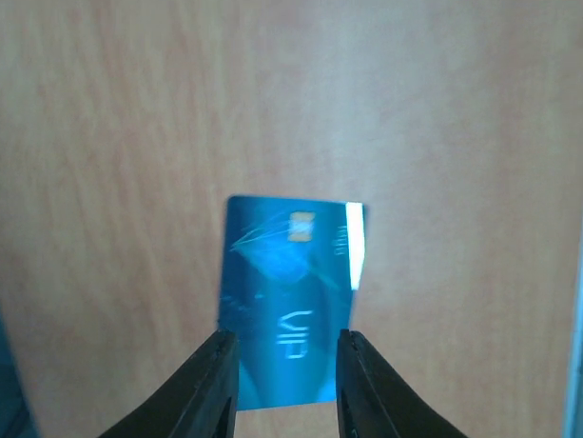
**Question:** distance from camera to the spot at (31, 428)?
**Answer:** about 0.122m

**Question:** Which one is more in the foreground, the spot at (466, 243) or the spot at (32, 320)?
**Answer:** the spot at (32, 320)

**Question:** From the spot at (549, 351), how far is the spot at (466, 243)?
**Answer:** about 0.088m

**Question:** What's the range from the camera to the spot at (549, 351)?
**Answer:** about 0.192m

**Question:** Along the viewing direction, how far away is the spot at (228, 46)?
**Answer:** about 0.114m

